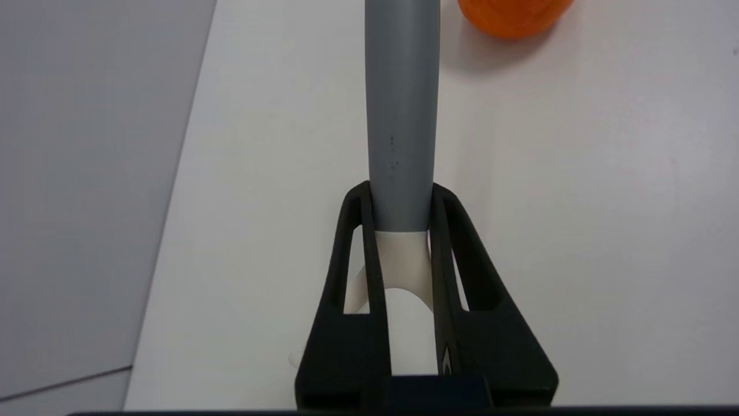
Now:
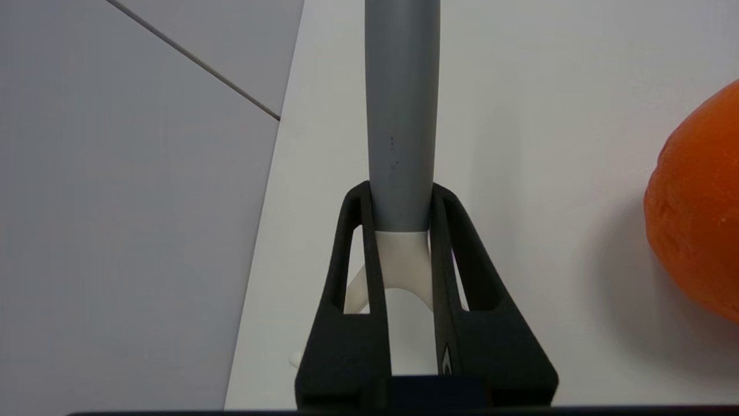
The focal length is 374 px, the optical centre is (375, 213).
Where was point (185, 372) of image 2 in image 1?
[154, 92]
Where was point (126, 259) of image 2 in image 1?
out of view
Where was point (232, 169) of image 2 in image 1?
out of view
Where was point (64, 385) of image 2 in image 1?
[73, 54]
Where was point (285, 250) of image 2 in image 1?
[234, 23]
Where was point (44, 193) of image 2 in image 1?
out of view
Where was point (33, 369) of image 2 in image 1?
[51, 31]
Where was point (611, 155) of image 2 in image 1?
out of view
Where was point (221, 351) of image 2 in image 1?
[180, 91]
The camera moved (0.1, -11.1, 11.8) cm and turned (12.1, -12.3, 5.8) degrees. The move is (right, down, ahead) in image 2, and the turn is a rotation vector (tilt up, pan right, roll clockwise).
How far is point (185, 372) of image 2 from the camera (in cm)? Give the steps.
Same point in image 1: (154, 92)
Lens distortion: small
Corrected for the turn = (154, 92) rotated by (-12.1, 12.3, -5.8) degrees = (252, 198)
Disparity in y = 198 - 372 = -174 px
Pixels from centre = 198 - 213 = -15 px
Depth = (focal length × move down - pixels from centre × move ahead) / disparity = (374 × (-11.1) - (-15) × 11.8) / (-174) = (-4151.4 - (-177)) / (-174) = -3974.4 / (-174) = 22.8 cm
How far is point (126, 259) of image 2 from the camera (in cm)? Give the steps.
Same point in image 1: out of view, so can't triangulate
Estimated depth ≈ 20.4 cm
